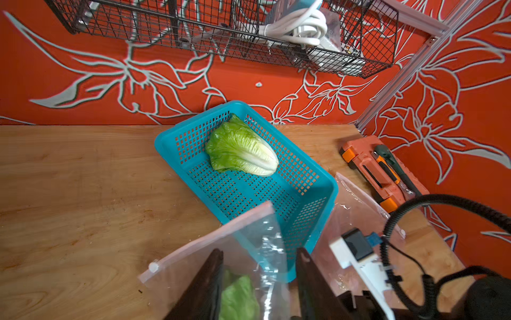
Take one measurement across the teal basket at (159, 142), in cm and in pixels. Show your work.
Actual span ≈ 35.4 cm
Edges: (187, 119), (319, 237)
Span in the image = √((319 − 187)² + (237 − 119)²) = 177 px
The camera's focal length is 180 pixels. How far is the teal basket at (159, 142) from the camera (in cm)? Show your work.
Depth = focal length × actual span ÷ span in the image = 180 × 35.4 ÷ 177 = 36.0 cm
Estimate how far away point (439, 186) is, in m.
0.64
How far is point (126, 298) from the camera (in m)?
0.29
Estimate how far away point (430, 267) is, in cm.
49.6
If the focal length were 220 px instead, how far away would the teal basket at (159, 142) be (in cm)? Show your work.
Depth = focal length × actual span ÷ span in the image = 220 × 35.4 ÷ 177 = 44.0 cm
